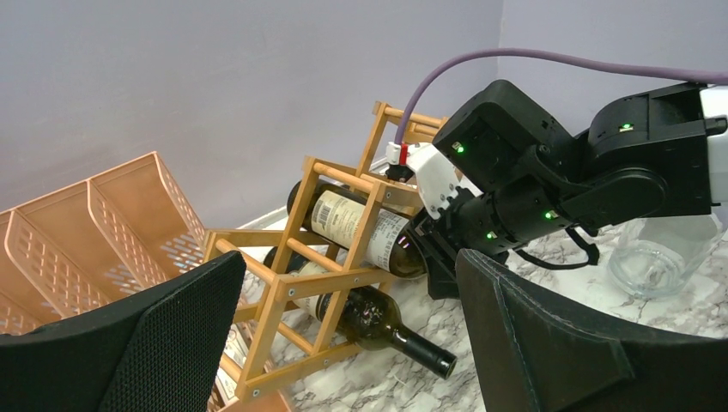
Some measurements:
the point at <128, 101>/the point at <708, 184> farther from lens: the point at <128, 101>
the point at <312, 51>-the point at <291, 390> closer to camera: the point at <291, 390>
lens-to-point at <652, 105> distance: 23.6 centimetres
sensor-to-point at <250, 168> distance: 69.8 centimetres
